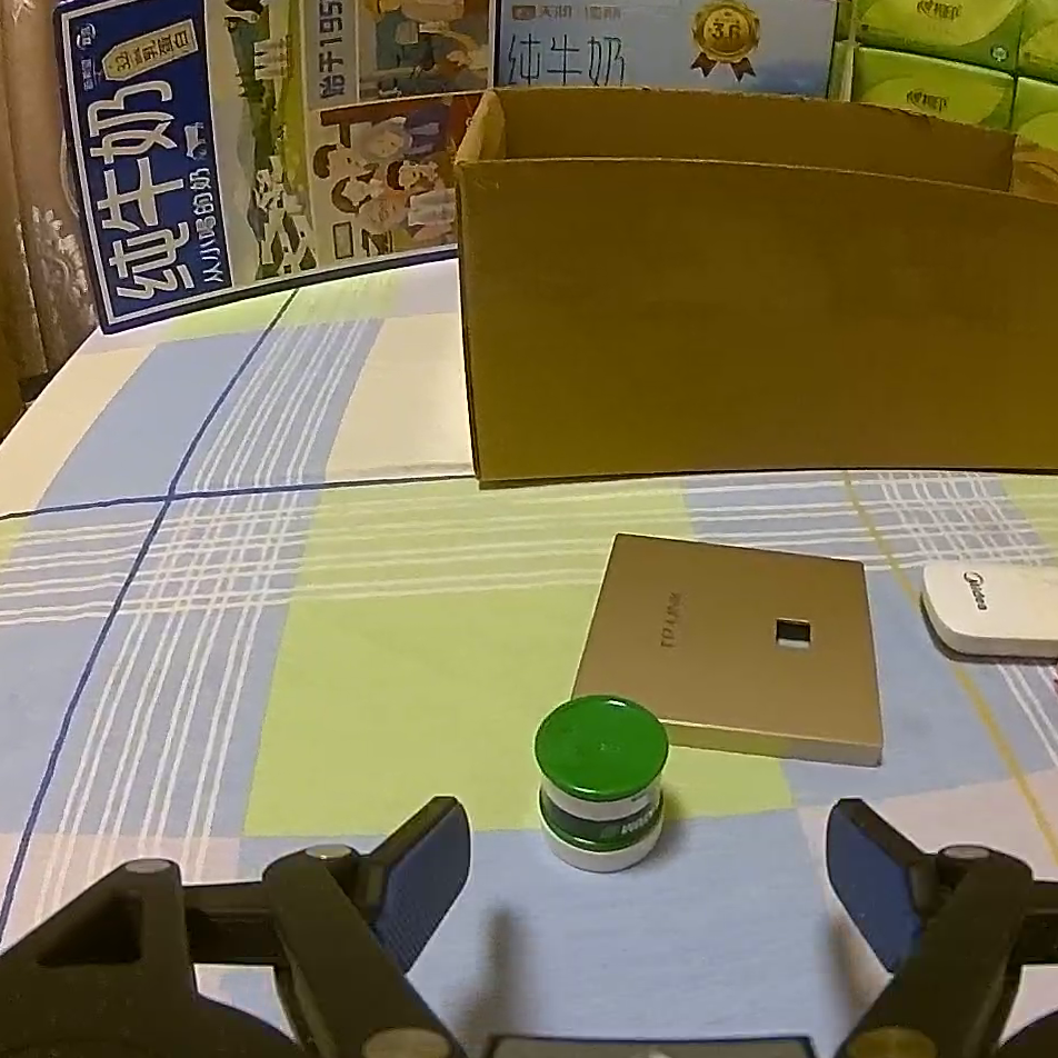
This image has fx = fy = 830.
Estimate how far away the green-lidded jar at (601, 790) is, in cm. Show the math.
Real size ~ 4.3 cm
Opposite edges: (601, 696), (601, 871)
Size in the image = 871 - 696 = 175 px
Depth = focal length * real size / size in the image = 830 * 4.3 / 175 = 20.4 cm
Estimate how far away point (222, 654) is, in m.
0.24
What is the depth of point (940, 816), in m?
0.21
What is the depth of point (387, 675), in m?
0.24
